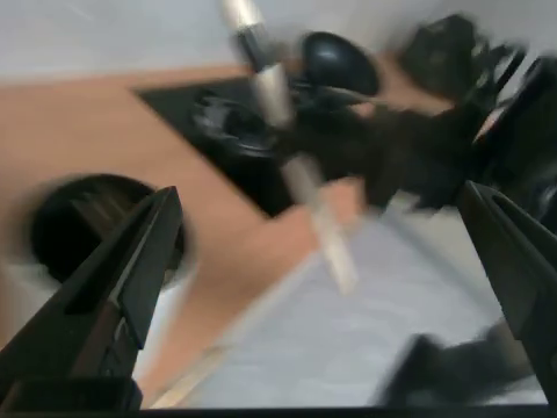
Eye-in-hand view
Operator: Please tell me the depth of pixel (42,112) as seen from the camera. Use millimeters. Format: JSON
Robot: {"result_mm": 664}
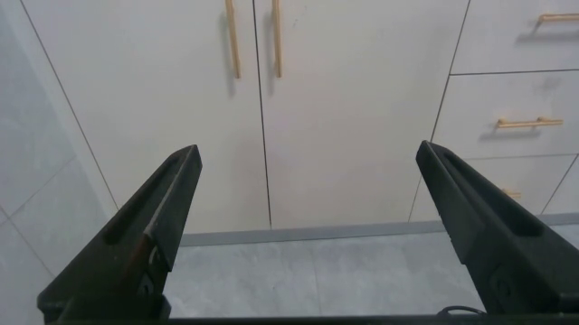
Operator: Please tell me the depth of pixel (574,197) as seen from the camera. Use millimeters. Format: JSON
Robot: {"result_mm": 921}
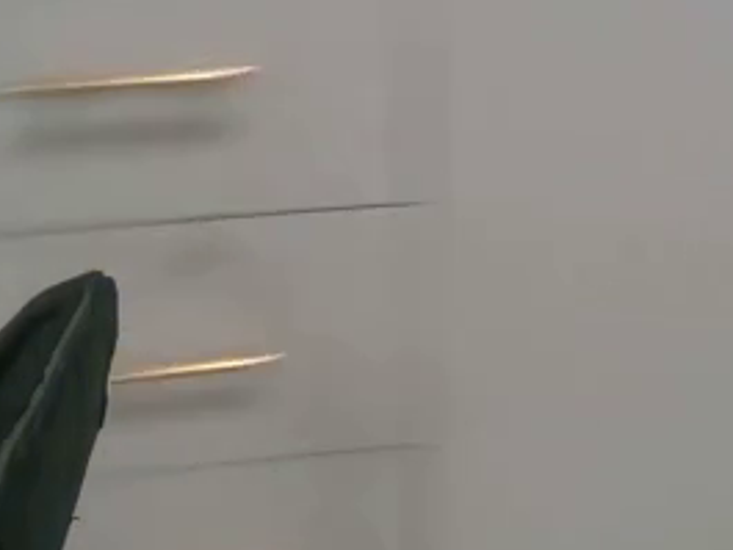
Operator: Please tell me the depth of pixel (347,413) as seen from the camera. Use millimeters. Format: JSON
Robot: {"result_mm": 787}
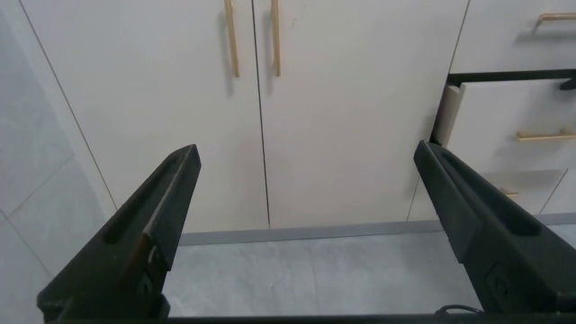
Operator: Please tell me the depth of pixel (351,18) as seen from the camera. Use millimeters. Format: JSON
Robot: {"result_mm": 548}
